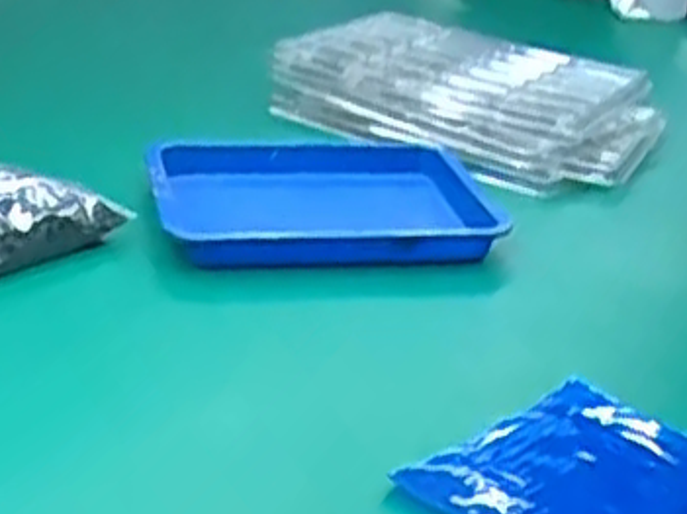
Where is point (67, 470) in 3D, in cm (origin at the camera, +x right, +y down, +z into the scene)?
(-11.5, 9.0, 51.7)

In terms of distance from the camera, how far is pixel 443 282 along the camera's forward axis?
2.419 feet

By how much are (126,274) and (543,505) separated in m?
0.281

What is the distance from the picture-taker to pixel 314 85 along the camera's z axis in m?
0.973

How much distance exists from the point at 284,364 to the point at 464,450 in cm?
10.3

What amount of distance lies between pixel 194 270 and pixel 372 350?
11.7 centimetres

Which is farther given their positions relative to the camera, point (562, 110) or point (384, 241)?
point (562, 110)

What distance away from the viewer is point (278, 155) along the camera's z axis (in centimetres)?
84.7

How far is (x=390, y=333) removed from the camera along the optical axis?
2.202ft

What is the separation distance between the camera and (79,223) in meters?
0.711

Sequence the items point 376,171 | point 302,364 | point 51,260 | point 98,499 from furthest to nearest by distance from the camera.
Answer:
point 376,171
point 51,260
point 302,364
point 98,499

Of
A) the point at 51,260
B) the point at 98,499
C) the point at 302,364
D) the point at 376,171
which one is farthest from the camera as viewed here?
the point at 376,171

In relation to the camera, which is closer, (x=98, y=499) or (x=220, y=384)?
(x=98, y=499)

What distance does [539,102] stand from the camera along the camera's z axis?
3.107ft

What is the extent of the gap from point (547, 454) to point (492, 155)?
377 millimetres

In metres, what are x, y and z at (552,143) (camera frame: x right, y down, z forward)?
(0.153, -0.083, 0.883)

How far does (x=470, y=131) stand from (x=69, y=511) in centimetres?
50.1

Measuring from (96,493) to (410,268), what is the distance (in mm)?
288

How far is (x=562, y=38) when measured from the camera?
159.6 cm

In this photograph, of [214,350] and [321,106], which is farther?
[321,106]

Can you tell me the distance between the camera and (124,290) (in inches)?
26.32

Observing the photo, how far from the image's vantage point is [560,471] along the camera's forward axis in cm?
54.2

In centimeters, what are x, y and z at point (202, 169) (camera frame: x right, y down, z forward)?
(-9.3, -5.8, 81.0)
